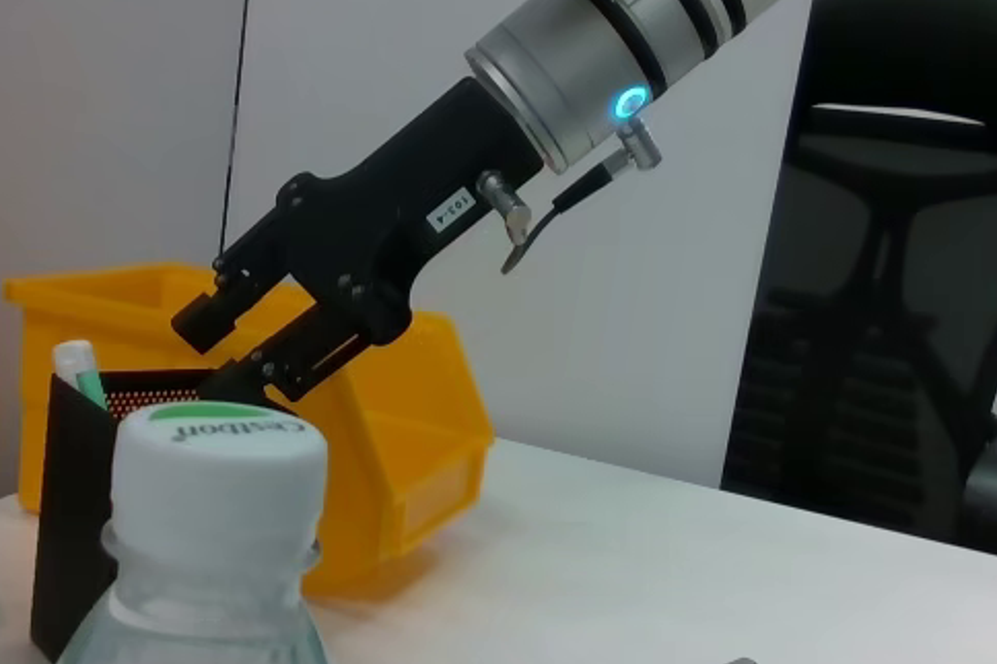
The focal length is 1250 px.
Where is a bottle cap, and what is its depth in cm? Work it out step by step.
Pixel: (219, 483)
Edge pixels: (114, 478), (324, 495)
Apparent size = sqrt((324 - 114)**2 + (495 - 478)**2) = 211 px
Real size ~ 3.1 cm
Distance from the camera = focal length * real size / apparent size = 1250 * 3.1 / 211 = 18.4 cm
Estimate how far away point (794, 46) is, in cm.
83.2
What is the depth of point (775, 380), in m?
1.768
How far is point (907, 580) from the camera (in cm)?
71.2
